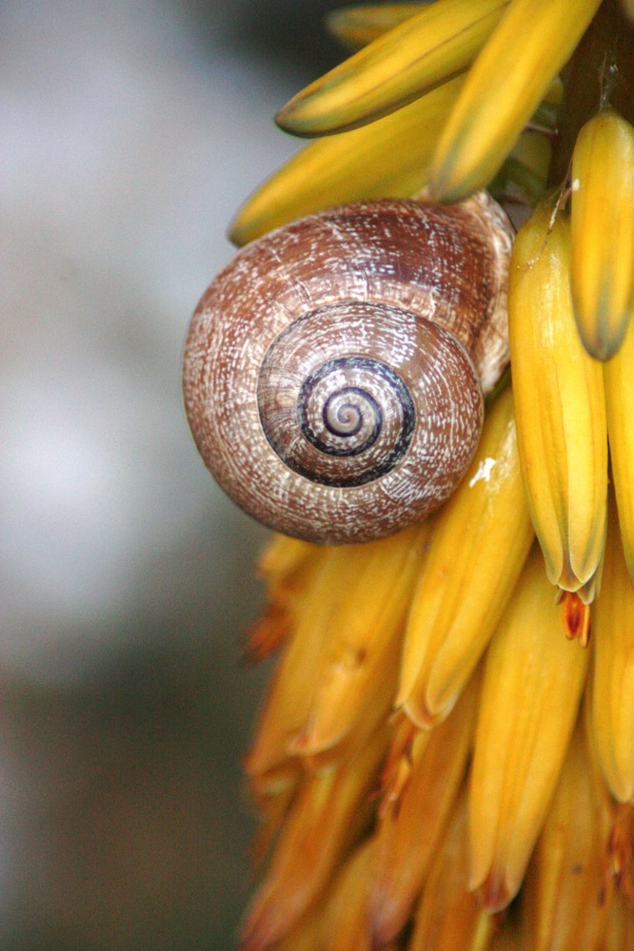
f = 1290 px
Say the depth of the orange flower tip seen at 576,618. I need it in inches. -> 3.7
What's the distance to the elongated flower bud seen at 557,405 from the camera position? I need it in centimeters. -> 9.2
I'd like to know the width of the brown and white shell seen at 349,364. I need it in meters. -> 0.030
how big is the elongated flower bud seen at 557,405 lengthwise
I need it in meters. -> 0.028
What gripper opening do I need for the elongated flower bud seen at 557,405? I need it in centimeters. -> 0.6
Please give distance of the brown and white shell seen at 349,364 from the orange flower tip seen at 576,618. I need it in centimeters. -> 2.6
